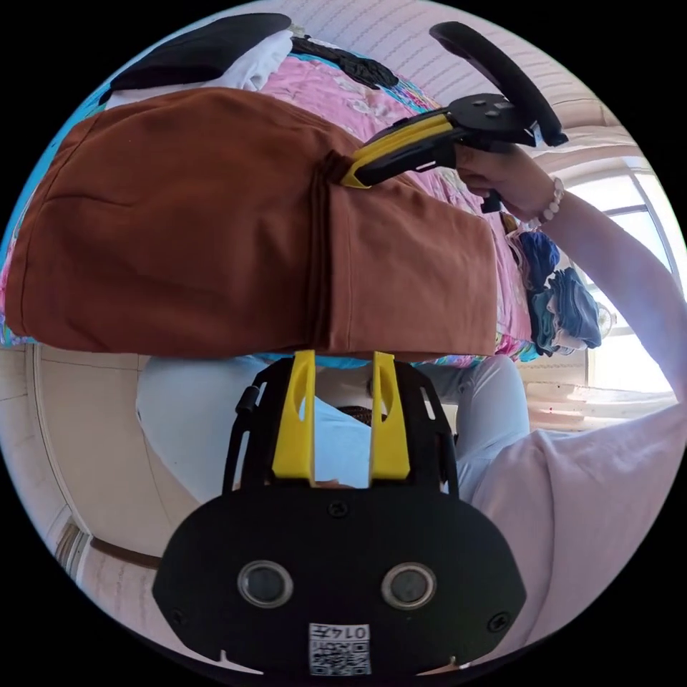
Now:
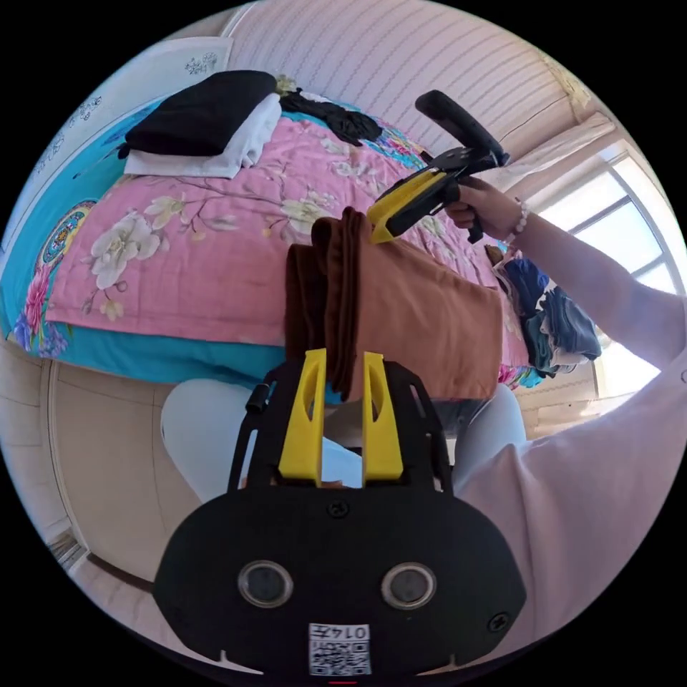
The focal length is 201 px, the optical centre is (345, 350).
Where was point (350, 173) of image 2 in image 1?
[368, 111]
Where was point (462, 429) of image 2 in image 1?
[464, 399]
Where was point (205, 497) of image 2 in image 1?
[200, 497]
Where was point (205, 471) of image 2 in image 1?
[196, 465]
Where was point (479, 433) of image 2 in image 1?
[484, 405]
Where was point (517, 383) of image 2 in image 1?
[517, 357]
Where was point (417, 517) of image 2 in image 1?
on the gripper
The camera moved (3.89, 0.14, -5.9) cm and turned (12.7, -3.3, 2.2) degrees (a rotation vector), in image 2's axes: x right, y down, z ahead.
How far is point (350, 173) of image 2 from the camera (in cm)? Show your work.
Same point in image 1: (368, 111)
Lens distortion: too large to triangulate
Depth by eye ≈ 44.0 cm
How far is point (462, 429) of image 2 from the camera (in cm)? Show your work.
Same point in image 1: (464, 399)
Lens distortion: too large to triangulate
Depth by eye ≈ 50.4 cm
